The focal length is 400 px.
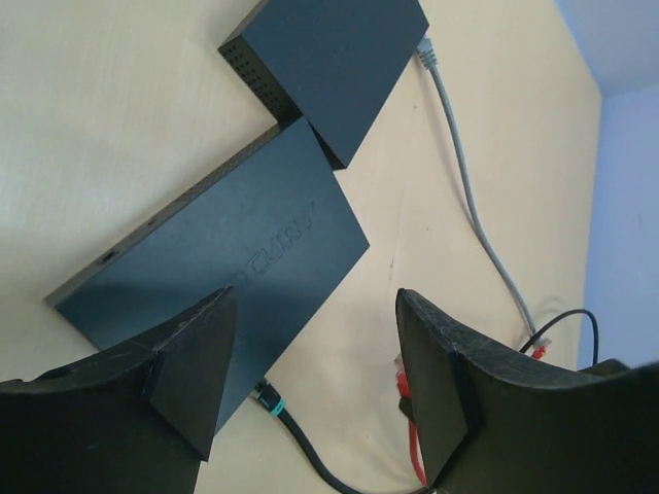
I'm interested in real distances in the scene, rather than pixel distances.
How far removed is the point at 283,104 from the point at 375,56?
8.4 cm

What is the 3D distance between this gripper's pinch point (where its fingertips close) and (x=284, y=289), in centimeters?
7.9

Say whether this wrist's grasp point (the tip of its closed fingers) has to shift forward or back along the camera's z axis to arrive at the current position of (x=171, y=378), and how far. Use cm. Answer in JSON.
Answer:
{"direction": "back", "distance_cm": 5.8}

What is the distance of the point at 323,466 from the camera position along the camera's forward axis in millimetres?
278

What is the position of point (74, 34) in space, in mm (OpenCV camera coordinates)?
(-111, -94, 171)

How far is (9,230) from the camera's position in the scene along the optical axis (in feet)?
0.521

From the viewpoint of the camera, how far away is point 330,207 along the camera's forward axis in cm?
24.8

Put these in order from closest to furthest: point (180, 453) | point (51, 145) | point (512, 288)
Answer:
1. point (180, 453)
2. point (51, 145)
3. point (512, 288)

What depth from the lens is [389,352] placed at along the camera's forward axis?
0.335 meters

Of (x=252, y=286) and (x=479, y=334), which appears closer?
(x=479, y=334)

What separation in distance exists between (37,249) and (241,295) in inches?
3.52

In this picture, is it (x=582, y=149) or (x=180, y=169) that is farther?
(x=582, y=149)

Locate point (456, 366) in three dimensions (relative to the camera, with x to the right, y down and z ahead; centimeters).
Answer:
(2.5, 2.3, 8.1)

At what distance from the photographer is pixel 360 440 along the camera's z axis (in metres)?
0.314

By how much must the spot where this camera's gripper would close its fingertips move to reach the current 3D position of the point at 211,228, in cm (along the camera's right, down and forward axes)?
(-5.2, -2.8, 4.4)

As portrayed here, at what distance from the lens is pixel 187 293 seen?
7.36 inches

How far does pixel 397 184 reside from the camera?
334mm

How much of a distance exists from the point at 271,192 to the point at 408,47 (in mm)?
166

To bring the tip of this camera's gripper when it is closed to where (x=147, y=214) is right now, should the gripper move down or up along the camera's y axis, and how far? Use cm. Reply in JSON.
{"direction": "up", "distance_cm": 3.5}

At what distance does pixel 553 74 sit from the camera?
0.587 m

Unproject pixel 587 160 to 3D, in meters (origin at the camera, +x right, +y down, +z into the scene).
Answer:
(0.467, -0.170, 0.730)

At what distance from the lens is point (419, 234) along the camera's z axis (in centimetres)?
35.9

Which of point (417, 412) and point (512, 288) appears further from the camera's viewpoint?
point (512, 288)

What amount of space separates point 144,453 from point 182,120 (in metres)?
0.172

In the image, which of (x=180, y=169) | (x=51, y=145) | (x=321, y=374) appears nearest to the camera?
(x=51, y=145)

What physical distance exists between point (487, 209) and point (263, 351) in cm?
33.0

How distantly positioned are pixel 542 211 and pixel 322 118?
0.452 m
